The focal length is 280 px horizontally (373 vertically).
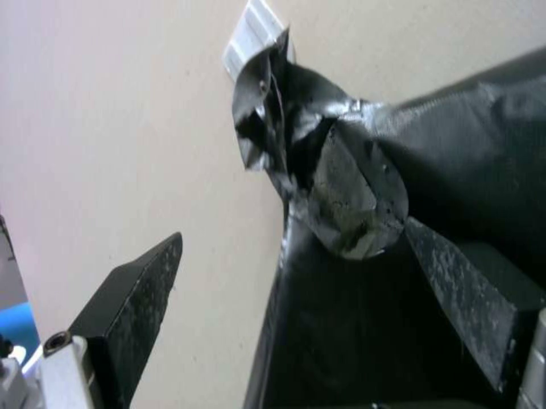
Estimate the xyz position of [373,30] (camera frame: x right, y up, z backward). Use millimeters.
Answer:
(50, 68, -140)

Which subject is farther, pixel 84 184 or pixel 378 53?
pixel 84 184

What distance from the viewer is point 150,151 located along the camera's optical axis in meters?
0.273

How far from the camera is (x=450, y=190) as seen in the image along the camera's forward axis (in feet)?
0.338

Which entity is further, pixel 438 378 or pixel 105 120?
pixel 105 120

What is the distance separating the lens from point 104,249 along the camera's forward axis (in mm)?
351

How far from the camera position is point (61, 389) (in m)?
0.061

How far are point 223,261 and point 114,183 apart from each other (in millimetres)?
182

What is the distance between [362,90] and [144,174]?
8.92 inches

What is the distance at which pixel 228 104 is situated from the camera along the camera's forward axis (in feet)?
0.685

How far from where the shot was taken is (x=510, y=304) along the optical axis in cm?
7.2

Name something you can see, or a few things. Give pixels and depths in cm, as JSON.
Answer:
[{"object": "knot", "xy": [319, 170], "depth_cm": 13.5}]

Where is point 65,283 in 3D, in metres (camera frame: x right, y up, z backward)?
(-0.335, -0.091, -0.439)

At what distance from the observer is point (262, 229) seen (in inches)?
7.87

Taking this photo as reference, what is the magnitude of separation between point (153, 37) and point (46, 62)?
0.262 meters

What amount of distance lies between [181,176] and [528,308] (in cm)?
23.5

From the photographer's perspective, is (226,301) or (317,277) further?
(226,301)

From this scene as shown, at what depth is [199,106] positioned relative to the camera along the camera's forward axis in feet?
0.744
